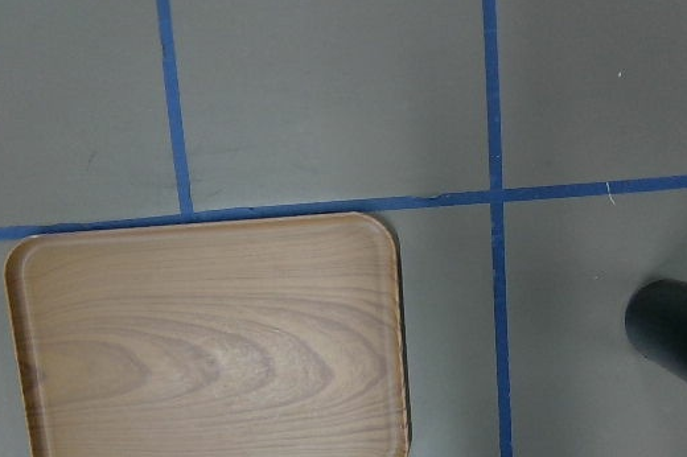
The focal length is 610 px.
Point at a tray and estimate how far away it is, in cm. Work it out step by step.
Position in the image: (218, 357)
Opposite edges: (20, 373), (402, 346)
Size in the image = √((402 − 20)² + (373 − 346)²) = 383 px
Real size ≈ 31.3 cm
Depth = focal length × real size / size in the image = 610 × 31.3 / 383 = 49.9 cm
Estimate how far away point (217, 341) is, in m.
0.497
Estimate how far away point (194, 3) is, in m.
0.460
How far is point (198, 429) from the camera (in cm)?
50.8
